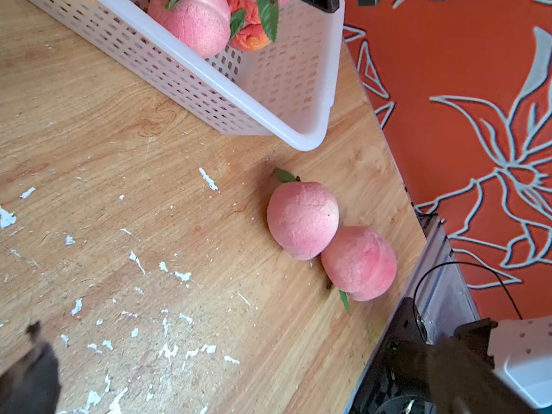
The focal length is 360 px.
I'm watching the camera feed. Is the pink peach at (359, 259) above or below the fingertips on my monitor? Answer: Above.
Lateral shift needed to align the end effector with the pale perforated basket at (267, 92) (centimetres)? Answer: right by 3.7
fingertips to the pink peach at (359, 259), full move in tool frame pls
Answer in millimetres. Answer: right by 139; down by 180; forward by 237
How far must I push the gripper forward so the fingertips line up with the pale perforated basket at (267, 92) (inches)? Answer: 11.9
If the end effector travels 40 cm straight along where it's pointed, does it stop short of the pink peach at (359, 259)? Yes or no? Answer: No.
